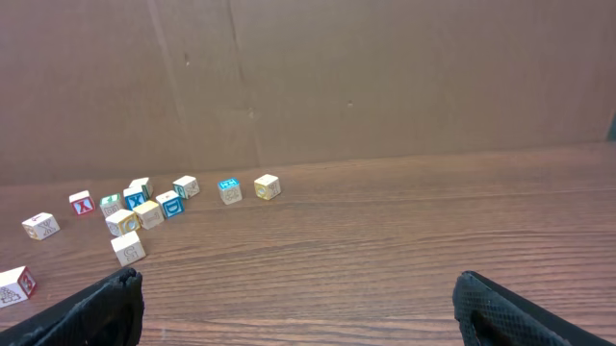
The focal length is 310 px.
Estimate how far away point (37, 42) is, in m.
0.59
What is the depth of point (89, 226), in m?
0.51
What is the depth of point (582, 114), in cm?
54.8
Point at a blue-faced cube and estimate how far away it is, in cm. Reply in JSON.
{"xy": [229, 188], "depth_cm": 50.8}
